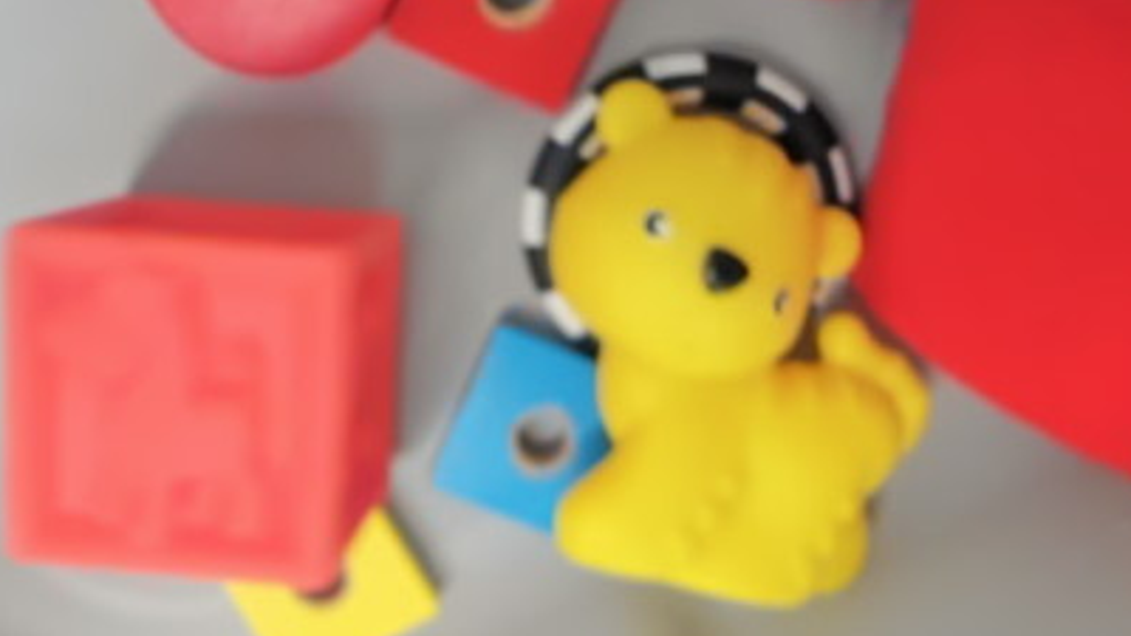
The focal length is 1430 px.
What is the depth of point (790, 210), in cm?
23.7
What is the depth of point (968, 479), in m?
0.28
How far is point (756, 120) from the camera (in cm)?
26.1
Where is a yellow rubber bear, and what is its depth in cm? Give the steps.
Position in the image: (691, 244)
Edges: (733, 122), (747, 602)
Apparent span = sqrt((747 - 733)^2 + (602 - 122)^2) = 480 px
Physical span ≈ 8.4 cm
Distance = focal length * physical span / apparent span = 1430 * 8.4 / 480 = 25.0 cm
